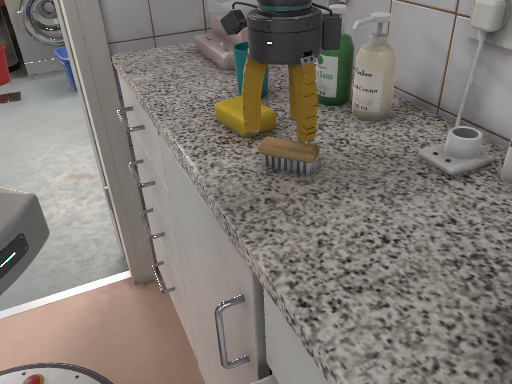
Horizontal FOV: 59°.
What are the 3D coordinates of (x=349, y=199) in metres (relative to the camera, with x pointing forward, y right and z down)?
(0.584, 0.120, 0.010)

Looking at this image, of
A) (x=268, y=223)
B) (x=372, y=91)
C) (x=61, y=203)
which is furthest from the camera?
(x=61, y=203)

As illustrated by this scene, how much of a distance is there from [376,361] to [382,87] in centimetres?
48.8

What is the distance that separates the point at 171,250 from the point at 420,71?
694mm

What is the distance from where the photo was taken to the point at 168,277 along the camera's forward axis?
4.421 feet

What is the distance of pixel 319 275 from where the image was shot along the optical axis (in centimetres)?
47.1

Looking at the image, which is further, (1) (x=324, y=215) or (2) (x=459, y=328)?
(1) (x=324, y=215)

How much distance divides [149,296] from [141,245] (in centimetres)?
18.6

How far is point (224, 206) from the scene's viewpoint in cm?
58.2

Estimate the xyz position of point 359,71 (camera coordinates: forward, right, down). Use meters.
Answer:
(0.745, 0.169, -0.197)

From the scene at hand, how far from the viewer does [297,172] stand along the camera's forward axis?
0.64m

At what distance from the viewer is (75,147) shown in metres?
2.62

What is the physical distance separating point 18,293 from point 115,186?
60.6cm

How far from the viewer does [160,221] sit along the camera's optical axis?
1178 millimetres

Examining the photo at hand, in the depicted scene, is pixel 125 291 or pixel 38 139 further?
pixel 38 139

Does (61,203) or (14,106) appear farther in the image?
(14,106)

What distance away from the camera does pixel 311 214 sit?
1.839 ft

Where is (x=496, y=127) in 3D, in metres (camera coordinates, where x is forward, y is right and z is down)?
(0.691, 0.364, -0.098)

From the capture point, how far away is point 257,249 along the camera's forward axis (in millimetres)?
509

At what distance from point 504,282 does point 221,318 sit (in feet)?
1.06

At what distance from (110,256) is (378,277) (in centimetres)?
151.7

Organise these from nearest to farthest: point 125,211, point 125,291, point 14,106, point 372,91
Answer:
point 372,91 < point 125,211 < point 125,291 < point 14,106

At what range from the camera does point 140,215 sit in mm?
1230
